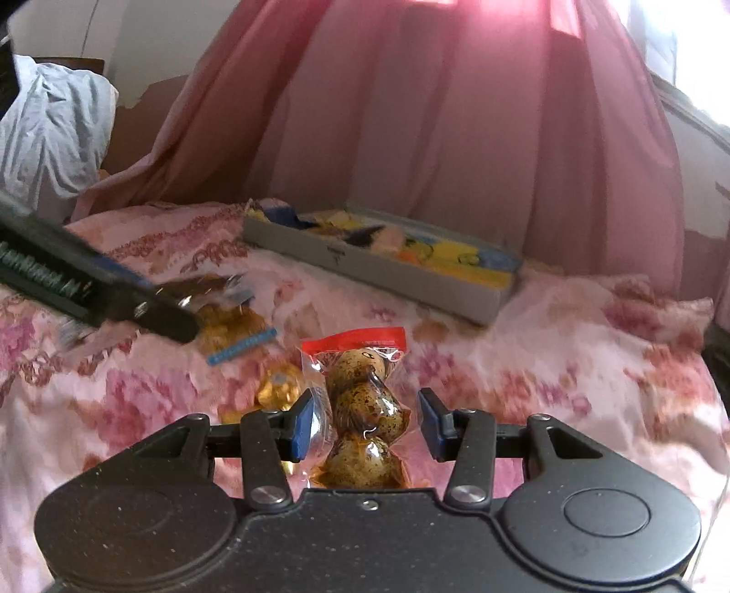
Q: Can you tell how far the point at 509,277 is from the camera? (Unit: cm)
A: 46.6 centimeters
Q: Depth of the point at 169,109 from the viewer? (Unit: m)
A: 0.813 meters
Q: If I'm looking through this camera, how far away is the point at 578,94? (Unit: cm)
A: 47.4 centimeters
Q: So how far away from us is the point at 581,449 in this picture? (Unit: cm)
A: 6.7 centimeters
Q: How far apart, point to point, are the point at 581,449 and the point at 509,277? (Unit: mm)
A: 435 millimeters
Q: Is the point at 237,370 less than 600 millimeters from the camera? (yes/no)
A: yes
